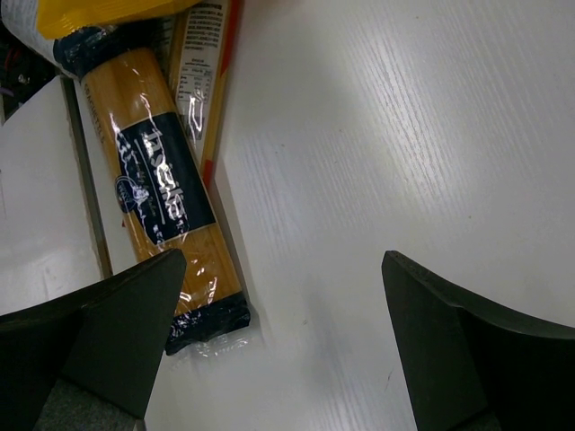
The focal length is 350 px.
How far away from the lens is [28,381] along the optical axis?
6.6 centimetres

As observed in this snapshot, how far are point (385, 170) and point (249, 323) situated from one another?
16.0cm

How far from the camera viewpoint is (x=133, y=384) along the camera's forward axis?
106 millimetres

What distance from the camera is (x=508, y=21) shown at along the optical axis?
0.751 feet

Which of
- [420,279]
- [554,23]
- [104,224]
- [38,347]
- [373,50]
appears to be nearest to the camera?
[38,347]

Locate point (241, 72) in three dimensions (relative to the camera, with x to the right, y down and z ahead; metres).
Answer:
(-0.048, -0.126, 0.314)

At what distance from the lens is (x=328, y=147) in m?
0.275

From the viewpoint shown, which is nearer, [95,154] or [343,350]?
[343,350]

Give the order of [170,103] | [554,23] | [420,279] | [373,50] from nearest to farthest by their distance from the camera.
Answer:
[420,279], [554,23], [373,50], [170,103]

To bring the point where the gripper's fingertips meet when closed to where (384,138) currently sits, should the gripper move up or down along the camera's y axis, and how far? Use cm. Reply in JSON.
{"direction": "up", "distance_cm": 7.3}

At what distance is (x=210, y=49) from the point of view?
0.304 metres

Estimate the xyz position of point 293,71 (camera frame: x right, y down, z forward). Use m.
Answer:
(-0.002, -0.118, 0.292)

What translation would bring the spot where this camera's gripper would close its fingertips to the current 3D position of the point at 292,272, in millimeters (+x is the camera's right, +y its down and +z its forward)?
(3, 28, 131)

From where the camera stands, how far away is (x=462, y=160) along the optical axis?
0.770 feet

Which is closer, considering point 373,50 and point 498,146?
point 498,146

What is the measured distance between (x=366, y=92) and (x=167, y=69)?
0.583ft

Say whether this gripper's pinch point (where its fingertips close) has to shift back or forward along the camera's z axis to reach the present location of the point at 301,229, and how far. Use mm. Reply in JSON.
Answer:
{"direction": "forward", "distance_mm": 131}

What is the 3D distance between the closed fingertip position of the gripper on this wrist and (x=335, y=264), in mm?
124

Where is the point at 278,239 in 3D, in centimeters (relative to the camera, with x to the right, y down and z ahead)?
(-1.4, 2.1, 28.8)

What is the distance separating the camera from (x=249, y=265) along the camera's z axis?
297 millimetres

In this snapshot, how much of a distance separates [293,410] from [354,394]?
0.175ft

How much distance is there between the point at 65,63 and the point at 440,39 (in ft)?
1.093

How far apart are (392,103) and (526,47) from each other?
0.290 feet

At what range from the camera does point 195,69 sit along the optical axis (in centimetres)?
30.5

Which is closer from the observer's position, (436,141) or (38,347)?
(38,347)

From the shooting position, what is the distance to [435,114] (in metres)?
0.244

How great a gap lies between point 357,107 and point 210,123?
12.8cm
